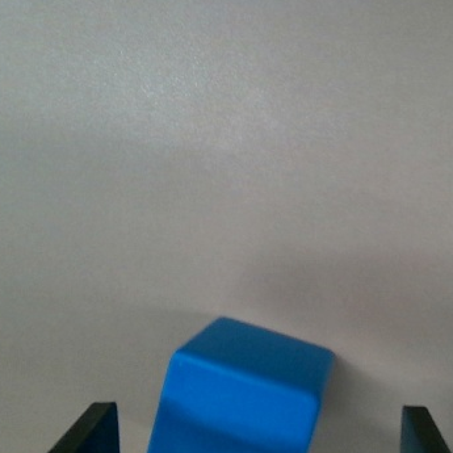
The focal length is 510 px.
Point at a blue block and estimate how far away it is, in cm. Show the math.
Pixel: (235, 441)
Opposite edges: (160, 398), (310, 444)
Size in pixels = √((310 - 160)² + (444 - 398)²) = 157 px
Real size ≈ 4.8 cm
Distance from the camera = focal length · real size / size in pixels = 510 · 4.8 / 157 = 15.6 cm
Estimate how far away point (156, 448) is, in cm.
15.8
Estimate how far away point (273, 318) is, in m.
0.201
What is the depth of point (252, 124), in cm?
19.6
